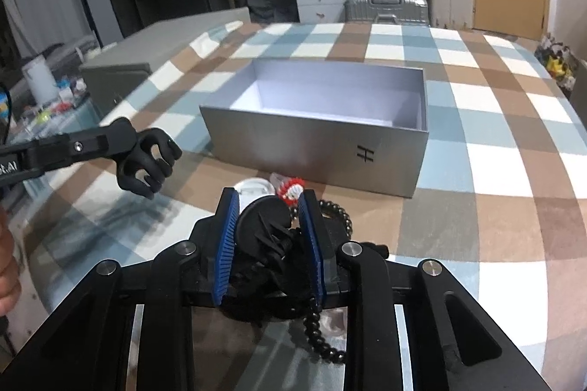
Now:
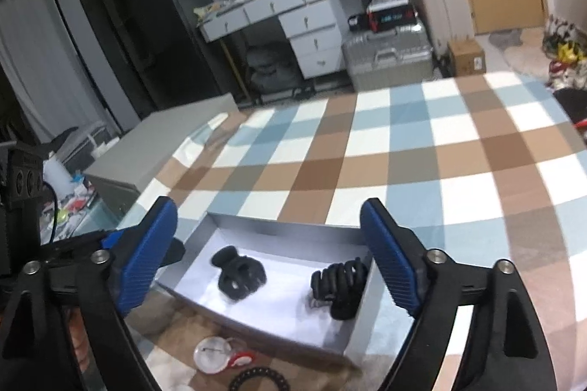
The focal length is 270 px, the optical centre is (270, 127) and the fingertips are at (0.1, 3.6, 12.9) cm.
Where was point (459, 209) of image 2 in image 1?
[466, 101]
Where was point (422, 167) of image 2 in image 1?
[433, 72]
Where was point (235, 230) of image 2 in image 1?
[274, 82]
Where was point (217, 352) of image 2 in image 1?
[259, 191]
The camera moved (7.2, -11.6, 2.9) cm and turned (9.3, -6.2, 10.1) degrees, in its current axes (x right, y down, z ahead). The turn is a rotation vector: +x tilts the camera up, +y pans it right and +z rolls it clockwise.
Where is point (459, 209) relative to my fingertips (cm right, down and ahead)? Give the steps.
In image 1: (466, 101)
Lens distortion: too large to triangulate
Depth ≈ 20.9 cm
Right of the camera ≈ 18.7 cm
Down from the camera ≈ 8.1 cm
From the fingertips = (right, down, depth) - fingertips = (18.7, 8.1, 20.9) - (0.1, 3.6, 12.9) = (18.6, 4.5, 8.0) cm
Between the fingers? no
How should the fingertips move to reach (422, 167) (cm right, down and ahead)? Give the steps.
In image 1: (433, 72)
Lens distortion: too large to triangulate
Depth ≈ 28.2 cm
Right of the camera ≈ 18.2 cm
Down from the camera ≈ 4.8 cm
From the fingertips = (right, down, depth) - fingertips = (18.2, 4.8, 28.2) - (0.1, 3.6, 12.9) = (18.1, 1.2, 15.3) cm
Between the fingers? no
